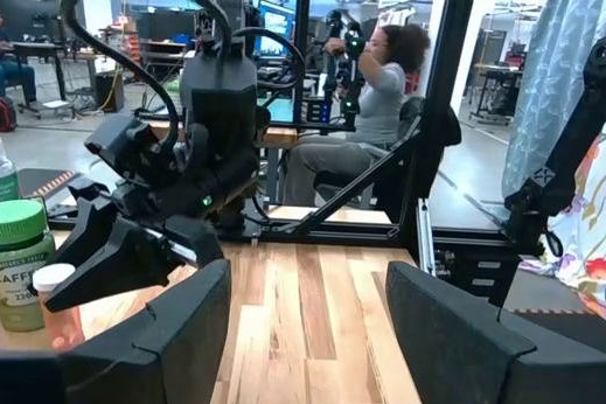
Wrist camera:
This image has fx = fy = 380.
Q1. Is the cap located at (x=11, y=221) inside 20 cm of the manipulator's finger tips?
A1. no

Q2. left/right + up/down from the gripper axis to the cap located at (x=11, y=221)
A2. left by 23.3 cm; down by 5.6 cm

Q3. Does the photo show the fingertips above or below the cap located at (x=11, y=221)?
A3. below

